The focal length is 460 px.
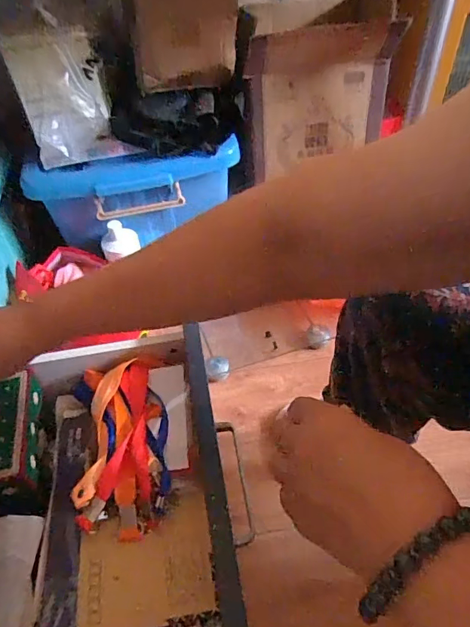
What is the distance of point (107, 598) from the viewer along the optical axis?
0.382 m

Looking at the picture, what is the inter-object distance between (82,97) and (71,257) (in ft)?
1.066

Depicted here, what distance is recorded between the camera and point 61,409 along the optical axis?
0.523m

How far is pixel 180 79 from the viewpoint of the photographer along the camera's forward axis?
840mm

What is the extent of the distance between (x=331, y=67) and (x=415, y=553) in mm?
878

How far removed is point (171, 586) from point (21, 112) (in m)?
0.805

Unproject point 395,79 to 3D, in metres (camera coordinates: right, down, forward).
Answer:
(0.326, -0.475, 0.940)

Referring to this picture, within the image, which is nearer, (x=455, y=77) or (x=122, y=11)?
(x=122, y=11)

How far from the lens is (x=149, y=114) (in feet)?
2.831

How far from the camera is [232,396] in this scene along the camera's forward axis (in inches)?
36.53

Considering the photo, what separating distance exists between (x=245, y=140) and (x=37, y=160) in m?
0.408

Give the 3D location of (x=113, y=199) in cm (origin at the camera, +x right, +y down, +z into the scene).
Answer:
(-23.8, -22.2, 88.8)

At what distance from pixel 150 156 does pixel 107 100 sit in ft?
0.409

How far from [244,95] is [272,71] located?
0.067 m

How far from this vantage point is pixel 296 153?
96.9cm

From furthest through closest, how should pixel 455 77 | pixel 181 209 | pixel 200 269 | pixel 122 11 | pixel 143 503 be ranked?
pixel 455 77
pixel 181 209
pixel 122 11
pixel 143 503
pixel 200 269

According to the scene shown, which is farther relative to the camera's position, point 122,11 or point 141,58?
point 141,58

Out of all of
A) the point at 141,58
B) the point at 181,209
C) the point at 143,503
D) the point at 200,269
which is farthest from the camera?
the point at 181,209

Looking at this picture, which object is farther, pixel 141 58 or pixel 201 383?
pixel 141 58

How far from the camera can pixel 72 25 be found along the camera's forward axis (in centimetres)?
76.2

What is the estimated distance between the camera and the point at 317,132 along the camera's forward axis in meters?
0.957

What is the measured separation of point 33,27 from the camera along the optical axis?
73.8cm

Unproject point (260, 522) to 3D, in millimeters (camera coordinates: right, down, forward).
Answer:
(43, 355, 770)
